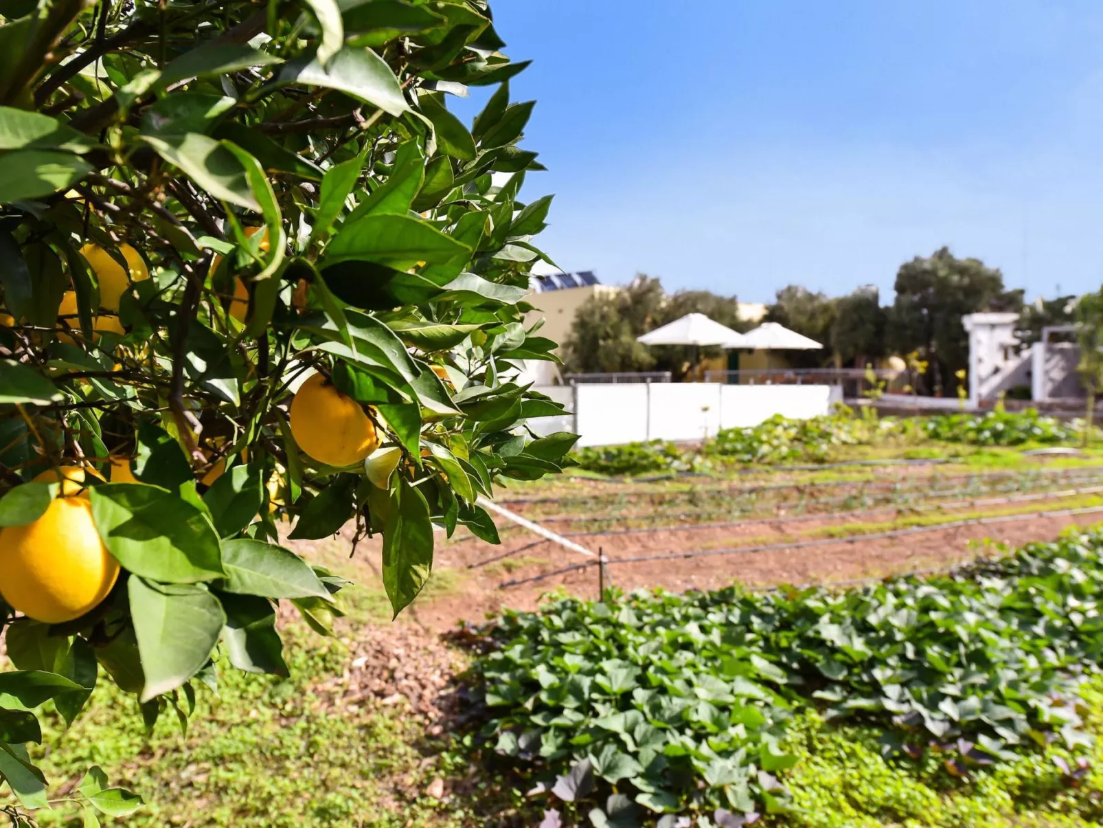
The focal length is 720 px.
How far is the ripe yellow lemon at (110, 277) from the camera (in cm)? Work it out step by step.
Edges: (92, 243), (116, 312)
Physical size ≈ 7.4 cm
Size in pixels = √((116 - 92)² + (312 - 243)²) = 73 px
Distance from the camera = focal length · physical size / size in pixels = 720 · 7.4 / 73 = 73.0 cm
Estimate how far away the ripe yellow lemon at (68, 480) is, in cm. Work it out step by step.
Edges: (33, 480), (102, 480)
Physical size ≈ 4.8 cm
Size in pixels = 102 - 33 = 69 px
Distance from the camera = focal length · physical size / size in pixels = 720 · 4.8 / 69 = 50.1 cm
